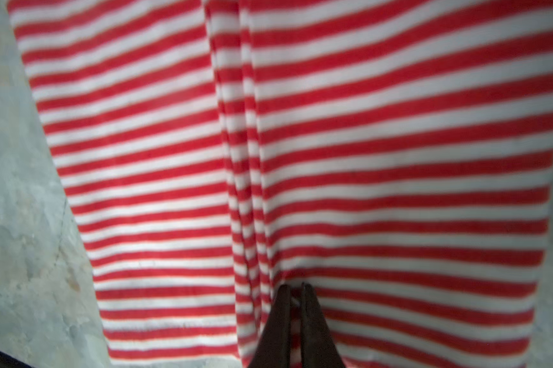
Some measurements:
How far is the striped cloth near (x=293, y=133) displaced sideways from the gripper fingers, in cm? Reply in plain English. Should be 0.1 centimeters right.
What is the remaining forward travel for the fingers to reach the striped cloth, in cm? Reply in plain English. That'd be 2.1 centimeters.
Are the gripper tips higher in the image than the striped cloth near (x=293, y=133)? No.
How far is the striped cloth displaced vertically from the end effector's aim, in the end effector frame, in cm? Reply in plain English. 6.3 centimeters up relative to the gripper axis.
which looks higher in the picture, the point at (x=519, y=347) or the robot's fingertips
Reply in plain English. In the picture, the robot's fingertips appear higher than the point at (x=519, y=347).
